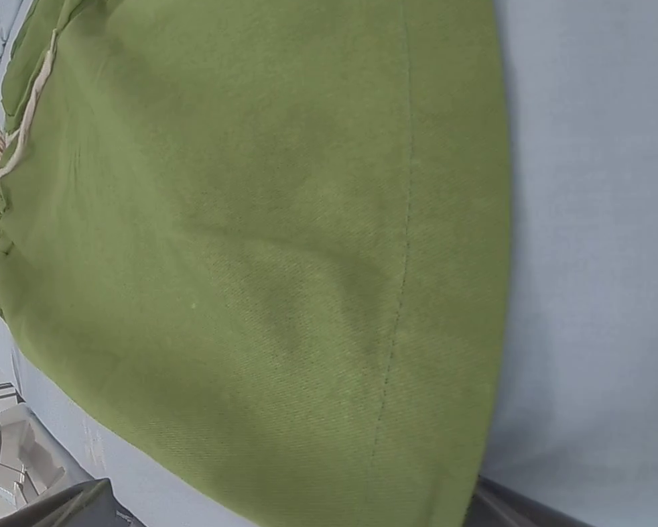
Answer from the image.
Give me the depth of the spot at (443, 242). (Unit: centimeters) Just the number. 7.6
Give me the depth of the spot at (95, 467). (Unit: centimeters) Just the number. 20.0
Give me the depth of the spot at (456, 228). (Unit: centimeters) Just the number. 7.4
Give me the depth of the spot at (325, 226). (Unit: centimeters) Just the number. 9.1
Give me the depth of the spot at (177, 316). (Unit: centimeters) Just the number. 12.5
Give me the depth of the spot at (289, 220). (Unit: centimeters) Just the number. 9.6
